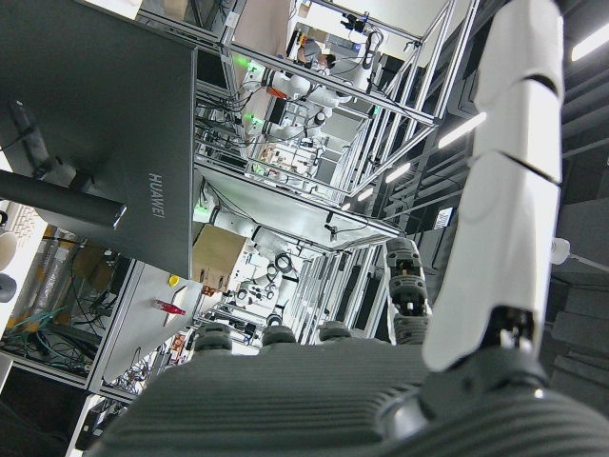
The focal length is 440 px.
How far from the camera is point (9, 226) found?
3.043 ft

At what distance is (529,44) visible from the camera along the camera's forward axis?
118 millimetres

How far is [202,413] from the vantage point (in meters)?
0.100

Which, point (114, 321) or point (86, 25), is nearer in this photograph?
point (86, 25)

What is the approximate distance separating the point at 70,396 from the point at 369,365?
92.70 inches

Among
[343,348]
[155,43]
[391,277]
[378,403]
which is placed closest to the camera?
[378,403]

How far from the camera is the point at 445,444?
0.273ft

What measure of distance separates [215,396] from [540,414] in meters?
0.070

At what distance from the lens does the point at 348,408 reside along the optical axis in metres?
0.101

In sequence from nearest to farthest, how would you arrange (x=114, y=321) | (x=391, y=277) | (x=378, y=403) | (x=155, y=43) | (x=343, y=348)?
(x=378, y=403), (x=343, y=348), (x=391, y=277), (x=155, y=43), (x=114, y=321)

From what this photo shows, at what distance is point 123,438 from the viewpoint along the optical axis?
9.5 cm

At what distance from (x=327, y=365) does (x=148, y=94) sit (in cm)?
48.1

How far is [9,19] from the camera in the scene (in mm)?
495

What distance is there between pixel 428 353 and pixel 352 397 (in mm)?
22

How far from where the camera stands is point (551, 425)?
0.080 meters

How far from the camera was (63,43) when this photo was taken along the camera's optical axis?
19.63 inches

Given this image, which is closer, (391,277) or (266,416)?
(266,416)

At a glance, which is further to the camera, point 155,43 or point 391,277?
point 155,43

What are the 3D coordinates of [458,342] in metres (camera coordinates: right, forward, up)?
(0.035, 0.102, -0.026)

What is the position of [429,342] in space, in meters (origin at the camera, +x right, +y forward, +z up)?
(0.031, 0.112, -0.028)

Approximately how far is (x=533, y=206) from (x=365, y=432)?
6.3 cm

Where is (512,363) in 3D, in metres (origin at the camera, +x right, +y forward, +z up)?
(0.042, 0.090, -0.027)
